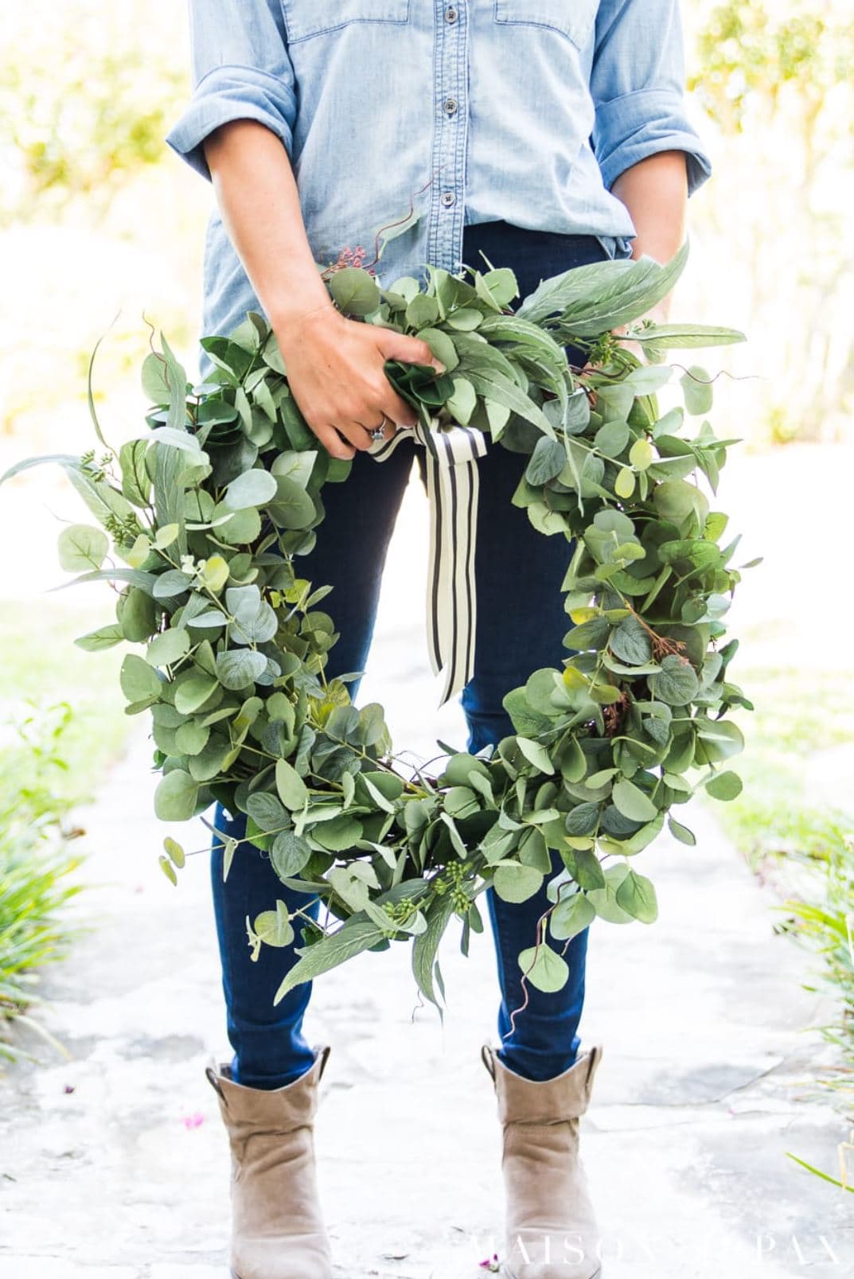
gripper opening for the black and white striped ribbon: 0.04 meters
